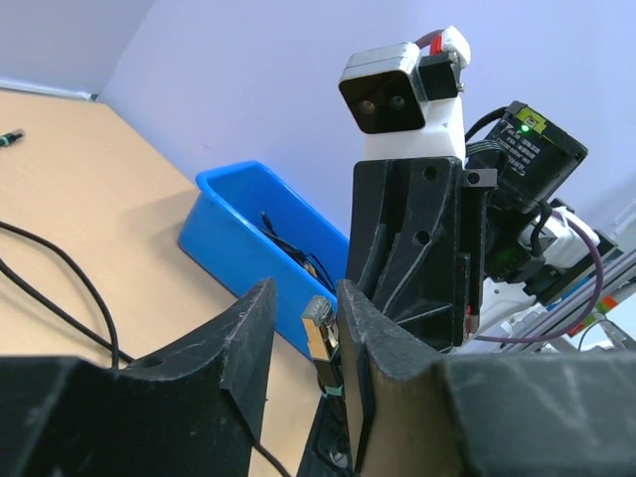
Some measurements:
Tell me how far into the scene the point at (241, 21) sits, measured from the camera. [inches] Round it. That's 30 in.
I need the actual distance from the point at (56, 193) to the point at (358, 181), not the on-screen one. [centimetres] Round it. Around 50 cm, point to point.
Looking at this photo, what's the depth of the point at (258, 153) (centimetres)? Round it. That's 83 cm.
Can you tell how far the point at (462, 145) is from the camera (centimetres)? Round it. The depth is 22 cm.
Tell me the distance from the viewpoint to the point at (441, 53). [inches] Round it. Maybe 8 in.
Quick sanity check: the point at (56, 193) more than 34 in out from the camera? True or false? False.
